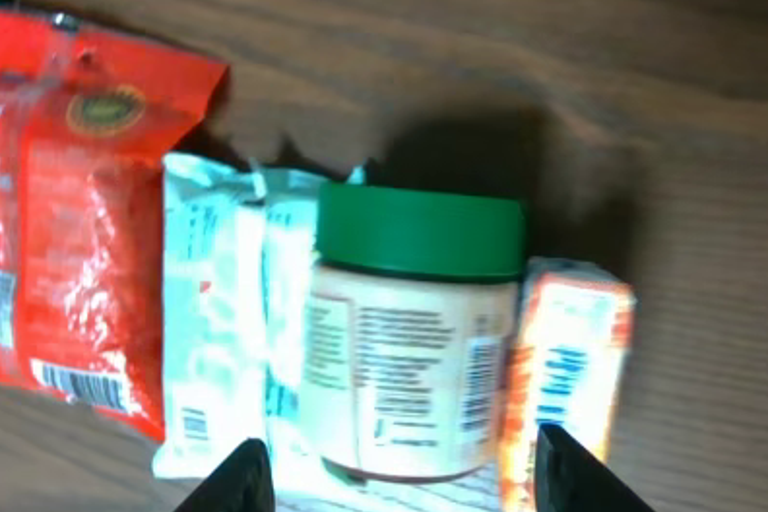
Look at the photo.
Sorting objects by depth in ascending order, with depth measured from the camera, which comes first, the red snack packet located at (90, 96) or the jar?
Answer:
the jar
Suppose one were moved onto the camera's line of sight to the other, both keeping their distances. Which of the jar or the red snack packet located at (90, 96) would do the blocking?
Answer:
the jar
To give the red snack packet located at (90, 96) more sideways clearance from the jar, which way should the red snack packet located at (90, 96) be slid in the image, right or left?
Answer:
left
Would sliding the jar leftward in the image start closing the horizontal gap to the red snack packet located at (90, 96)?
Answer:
yes
